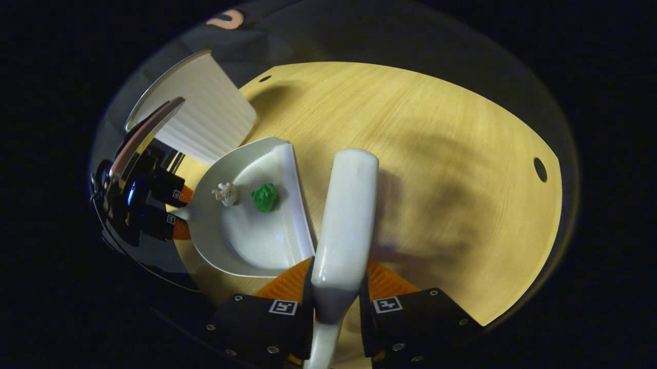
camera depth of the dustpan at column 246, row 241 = 21.1 centimeters
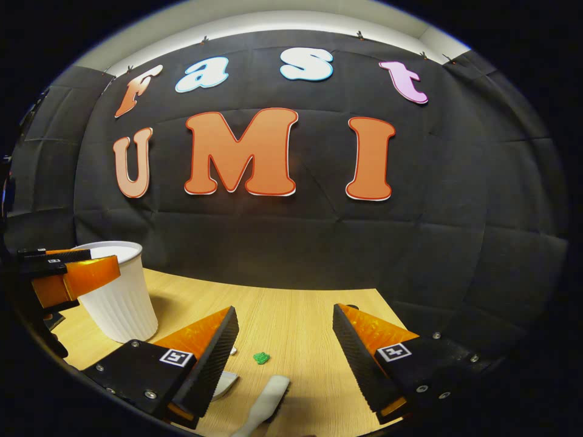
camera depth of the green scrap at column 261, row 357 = 28.1 centimeters
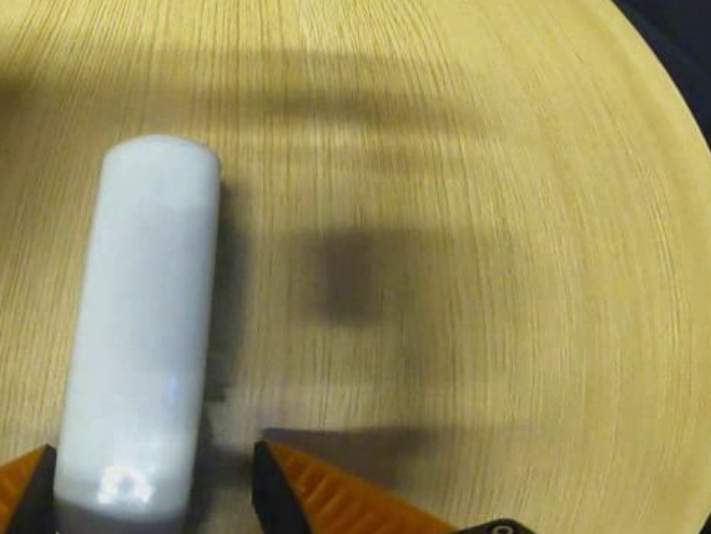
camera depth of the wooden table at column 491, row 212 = 17.9 centimeters
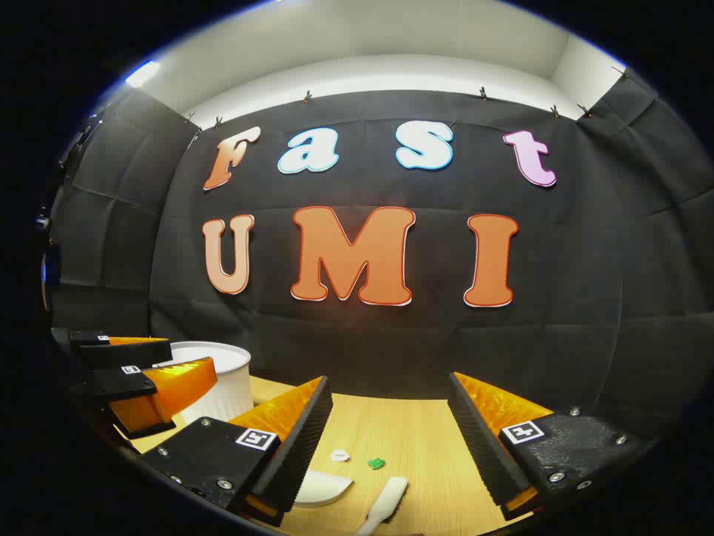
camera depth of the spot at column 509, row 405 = 8.0 centimeters
